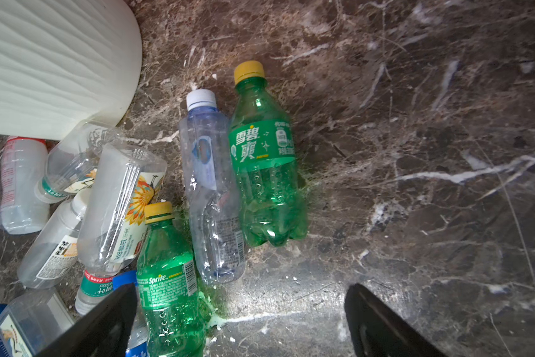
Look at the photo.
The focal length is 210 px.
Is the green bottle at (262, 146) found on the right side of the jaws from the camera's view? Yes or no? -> Yes
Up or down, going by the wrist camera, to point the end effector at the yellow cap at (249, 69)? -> Up
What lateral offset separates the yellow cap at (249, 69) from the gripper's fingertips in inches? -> Right by 0.3 inches
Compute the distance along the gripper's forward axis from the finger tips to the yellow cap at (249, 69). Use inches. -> 6.2 inches
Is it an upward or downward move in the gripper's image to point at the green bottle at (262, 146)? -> Up
